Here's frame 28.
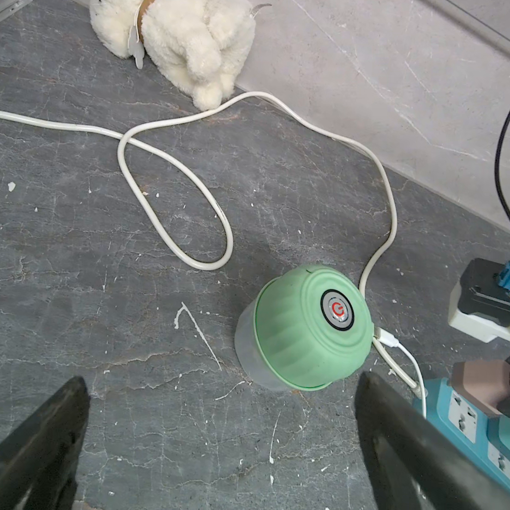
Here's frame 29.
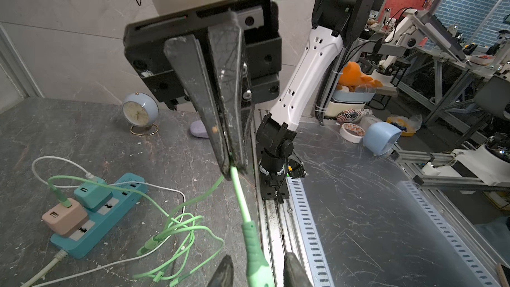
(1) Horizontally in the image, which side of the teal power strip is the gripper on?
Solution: Right.
